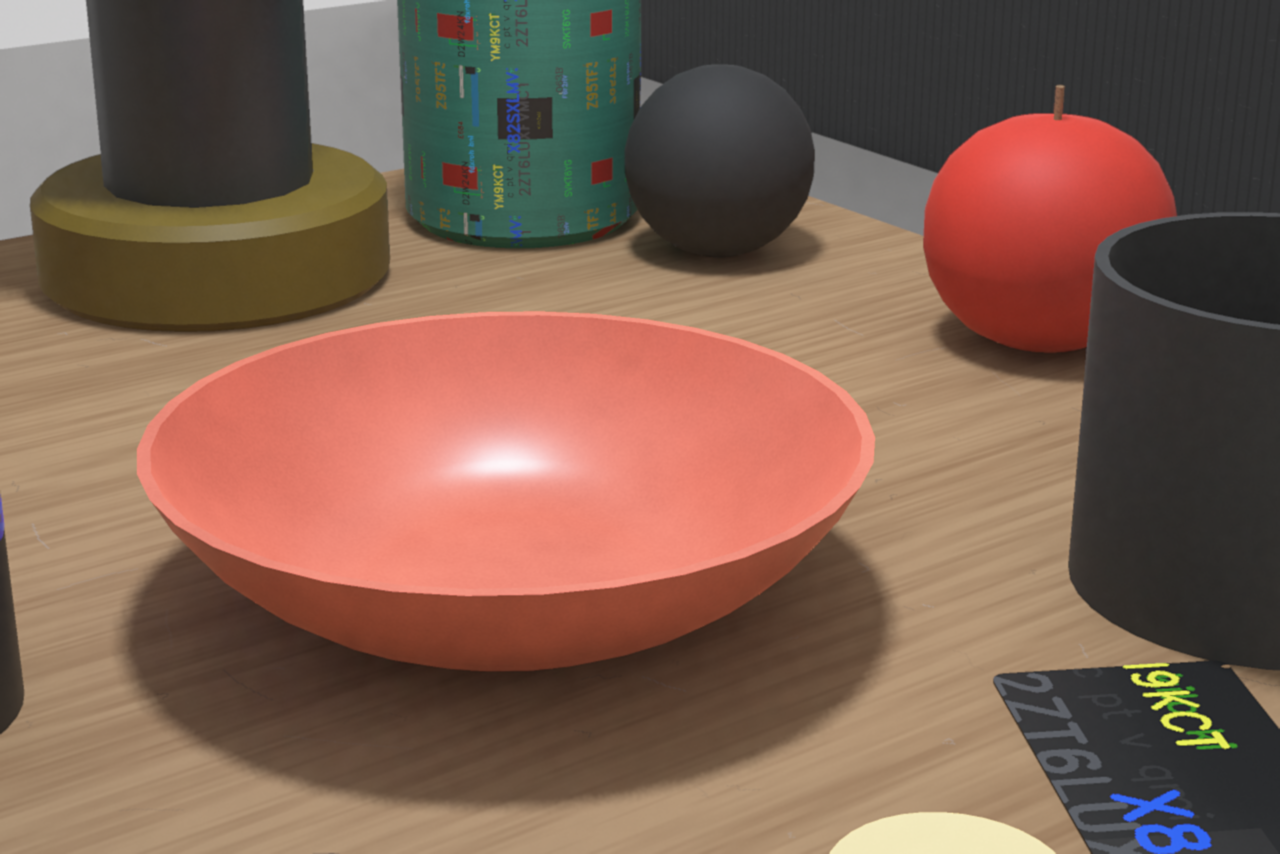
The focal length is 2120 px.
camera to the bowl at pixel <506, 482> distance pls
0.55 metres
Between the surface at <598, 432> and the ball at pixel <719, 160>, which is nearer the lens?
the surface at <598, 432>
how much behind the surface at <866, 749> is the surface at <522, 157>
0.30 metres
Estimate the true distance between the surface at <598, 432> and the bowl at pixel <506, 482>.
0.03 metres
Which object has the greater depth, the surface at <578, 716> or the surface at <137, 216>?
the surface at <137, 216>
